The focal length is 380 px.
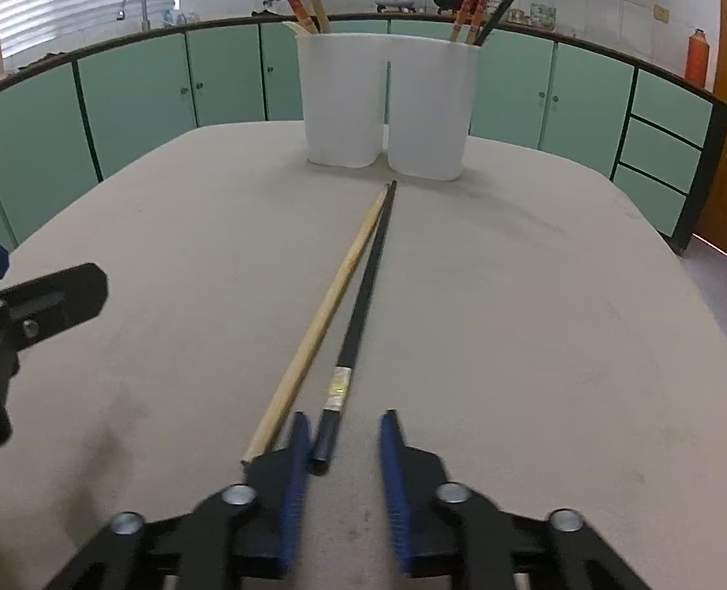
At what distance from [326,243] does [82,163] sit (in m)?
1.471

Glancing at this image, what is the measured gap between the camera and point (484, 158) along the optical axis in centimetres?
37.2

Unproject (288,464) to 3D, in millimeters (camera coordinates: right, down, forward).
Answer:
(-19, 44, 91)

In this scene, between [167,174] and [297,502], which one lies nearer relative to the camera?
[297,502]

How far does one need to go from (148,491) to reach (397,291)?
5.58 inches

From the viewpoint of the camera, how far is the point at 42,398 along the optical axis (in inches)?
4.84

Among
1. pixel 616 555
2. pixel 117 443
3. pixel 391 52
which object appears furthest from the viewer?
pixel 391 52

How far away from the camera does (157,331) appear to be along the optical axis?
16.1 cm

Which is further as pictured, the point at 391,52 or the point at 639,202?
the point at 639,202

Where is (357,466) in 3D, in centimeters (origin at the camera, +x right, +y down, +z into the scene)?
(-0.2, 5.6, 11.5)

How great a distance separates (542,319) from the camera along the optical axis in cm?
17.5

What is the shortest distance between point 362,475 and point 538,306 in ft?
0.416

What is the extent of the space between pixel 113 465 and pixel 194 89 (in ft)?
5.608

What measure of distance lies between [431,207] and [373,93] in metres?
0.111

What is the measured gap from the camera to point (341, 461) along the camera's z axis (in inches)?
4.56

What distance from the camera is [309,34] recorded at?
25.2 centimetres

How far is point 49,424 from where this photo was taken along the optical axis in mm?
113

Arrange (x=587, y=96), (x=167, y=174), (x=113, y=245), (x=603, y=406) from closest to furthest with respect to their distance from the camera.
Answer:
(x=603, y=406)
(x=113, y=245)
(x=167, y=174)
(x=587, y=96)

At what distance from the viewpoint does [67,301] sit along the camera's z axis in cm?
8.6

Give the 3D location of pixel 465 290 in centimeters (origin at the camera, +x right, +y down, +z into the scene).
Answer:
(5.2, -0.2, 19.0)

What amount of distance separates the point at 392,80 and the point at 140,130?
145.2 centimetres

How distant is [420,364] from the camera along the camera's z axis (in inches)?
5.93

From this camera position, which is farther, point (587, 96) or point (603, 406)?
point (587, 96)
